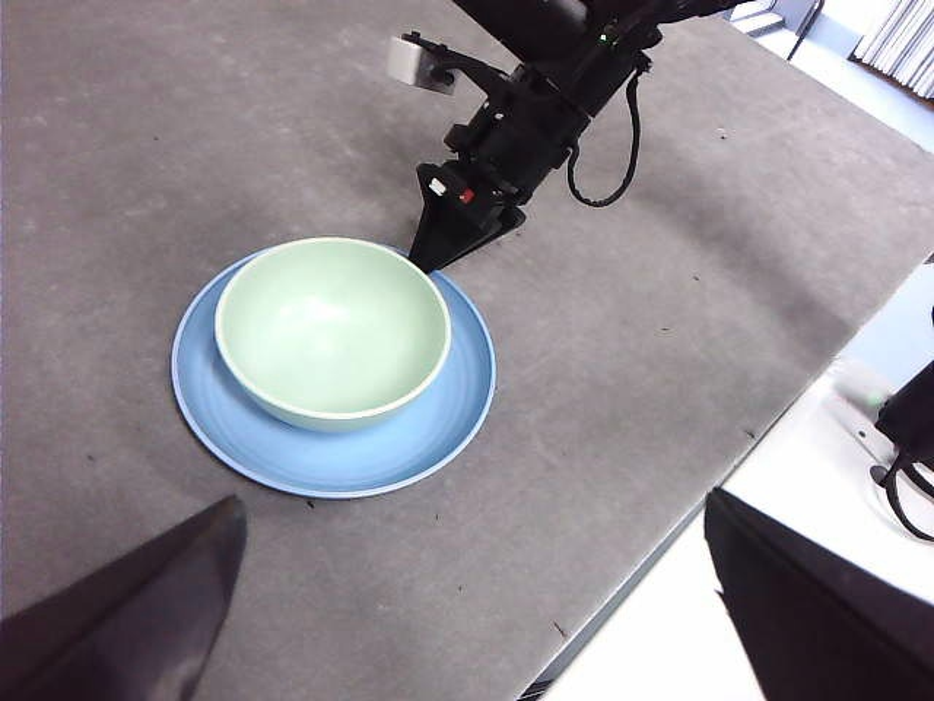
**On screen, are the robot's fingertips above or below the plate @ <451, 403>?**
below

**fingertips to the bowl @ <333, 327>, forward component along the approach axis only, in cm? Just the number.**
32.9

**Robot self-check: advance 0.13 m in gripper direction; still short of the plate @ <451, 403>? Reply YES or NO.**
YES

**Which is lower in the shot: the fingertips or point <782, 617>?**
point <782, 617>

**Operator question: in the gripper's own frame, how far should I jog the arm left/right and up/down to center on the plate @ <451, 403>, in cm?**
left 1.8 and down 11.4

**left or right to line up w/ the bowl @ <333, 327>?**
left

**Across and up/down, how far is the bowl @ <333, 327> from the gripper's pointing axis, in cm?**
left 10.1 and down 7.4

